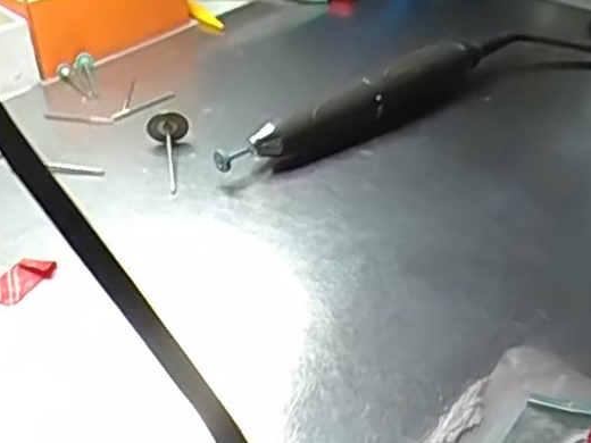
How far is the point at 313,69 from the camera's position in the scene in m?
0.640

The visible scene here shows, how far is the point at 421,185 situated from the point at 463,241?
42 millimetres

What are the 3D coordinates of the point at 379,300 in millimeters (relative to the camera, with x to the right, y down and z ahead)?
(34, 32, 299)

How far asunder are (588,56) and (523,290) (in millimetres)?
240

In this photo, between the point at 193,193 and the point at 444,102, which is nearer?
the point at 193,193

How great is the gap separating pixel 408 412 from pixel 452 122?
0.646ft

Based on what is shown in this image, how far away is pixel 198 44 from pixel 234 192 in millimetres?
208

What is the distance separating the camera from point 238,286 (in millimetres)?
319

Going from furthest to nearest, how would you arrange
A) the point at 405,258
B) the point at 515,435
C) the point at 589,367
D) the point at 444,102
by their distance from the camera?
the point at 444,102 → the point at 405,258 → the point at 589,367 → the point at 515,435

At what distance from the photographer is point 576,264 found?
1.032 ft

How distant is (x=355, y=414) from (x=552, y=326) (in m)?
0.089

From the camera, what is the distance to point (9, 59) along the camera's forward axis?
0.445 m

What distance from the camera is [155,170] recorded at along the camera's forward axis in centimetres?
37.1

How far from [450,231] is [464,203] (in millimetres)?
24

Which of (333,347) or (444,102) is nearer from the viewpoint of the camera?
(333,347)

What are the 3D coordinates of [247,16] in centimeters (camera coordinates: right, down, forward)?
(-4.0, -16.9, 60.7)

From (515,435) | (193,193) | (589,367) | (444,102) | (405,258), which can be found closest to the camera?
(515,435)

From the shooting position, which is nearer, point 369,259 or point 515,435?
point 515,435

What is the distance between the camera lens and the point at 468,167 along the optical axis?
1.235 feet

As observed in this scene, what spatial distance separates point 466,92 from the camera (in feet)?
1.377

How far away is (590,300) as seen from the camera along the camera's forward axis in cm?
29.9

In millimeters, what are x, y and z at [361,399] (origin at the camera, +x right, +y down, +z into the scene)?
(24, 64, 264)

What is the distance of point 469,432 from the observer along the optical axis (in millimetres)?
248
